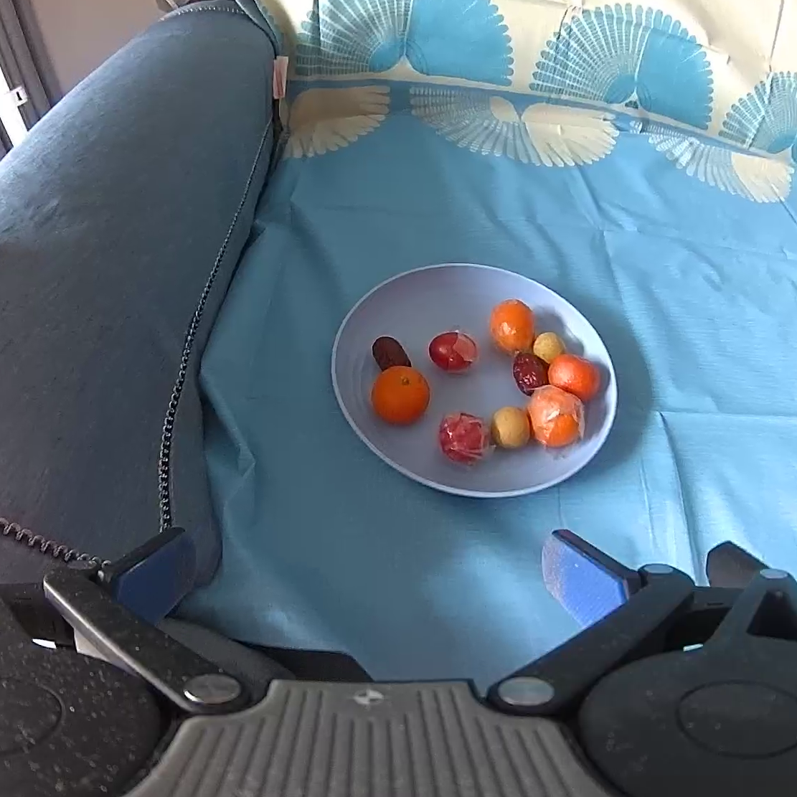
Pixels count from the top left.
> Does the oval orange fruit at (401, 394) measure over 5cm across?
no
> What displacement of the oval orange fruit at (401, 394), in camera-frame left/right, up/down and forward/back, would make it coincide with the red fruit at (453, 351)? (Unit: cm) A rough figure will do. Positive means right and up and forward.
(4, 3, 2)
